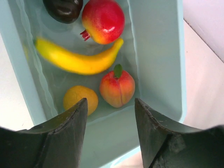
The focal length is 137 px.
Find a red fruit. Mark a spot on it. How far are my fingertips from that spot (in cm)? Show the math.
Where the fingertips would meet: pixel (110, 101), depth ≈ 14.9 cm
Red fruit: pixel (103, 21), depth ≈ 21.5 cm
Ahead = object depth - fingertip depth = 21.5 - 14.9 = 6.6 cm
Right of the fingertips ≈ -1.3 cm
Down from the fingertips ≈ -11.8 cm
Straight-line distance = sqrt(ahead^2 + right^2 + down^2) = sqrt(6.6^2 + (-1.3)^2 + (-11.8)^2) = 13.6 cm
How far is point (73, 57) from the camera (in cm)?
21.3
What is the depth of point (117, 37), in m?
0.249
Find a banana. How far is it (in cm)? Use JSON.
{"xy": [77, 61], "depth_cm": 21.8}
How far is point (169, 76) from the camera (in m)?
0.226
